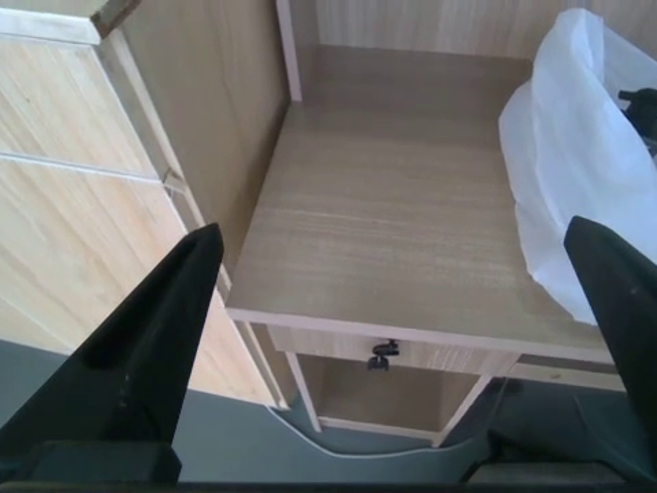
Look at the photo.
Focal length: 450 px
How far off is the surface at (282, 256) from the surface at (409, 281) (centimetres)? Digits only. 12.9
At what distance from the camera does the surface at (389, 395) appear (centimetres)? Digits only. 93.3
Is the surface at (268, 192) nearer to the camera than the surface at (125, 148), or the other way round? surface at (125, 148)
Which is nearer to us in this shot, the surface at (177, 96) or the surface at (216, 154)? surface at (177, 96)
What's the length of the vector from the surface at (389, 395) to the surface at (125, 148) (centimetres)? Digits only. 74.1
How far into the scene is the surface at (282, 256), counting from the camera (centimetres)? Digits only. 46.5
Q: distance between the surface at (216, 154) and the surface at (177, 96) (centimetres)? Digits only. 9.1
